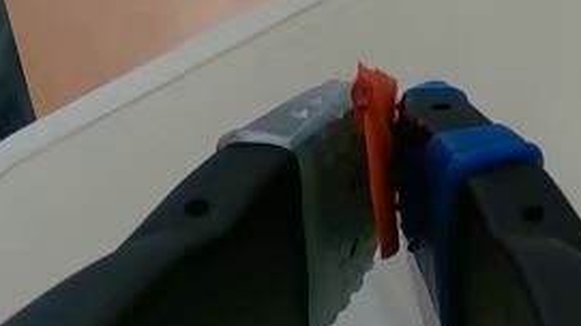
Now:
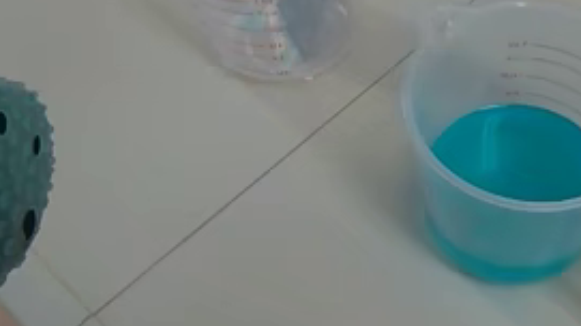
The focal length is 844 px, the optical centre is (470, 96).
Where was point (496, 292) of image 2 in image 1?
out of view
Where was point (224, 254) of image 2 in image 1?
out of view
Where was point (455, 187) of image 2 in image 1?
out of view
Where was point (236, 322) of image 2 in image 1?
out of view
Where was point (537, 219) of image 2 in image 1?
out of view
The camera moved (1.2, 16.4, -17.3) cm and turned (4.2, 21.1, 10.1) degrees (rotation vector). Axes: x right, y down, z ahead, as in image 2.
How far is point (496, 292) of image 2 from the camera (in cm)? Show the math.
Same point in image 1: out of view, so can't triangulate
Depth by eye: about 34.8 cm
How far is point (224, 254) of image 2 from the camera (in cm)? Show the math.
Same point in image 1: out of view, so can't triangulate
Depth by eye: about 35.5 cm
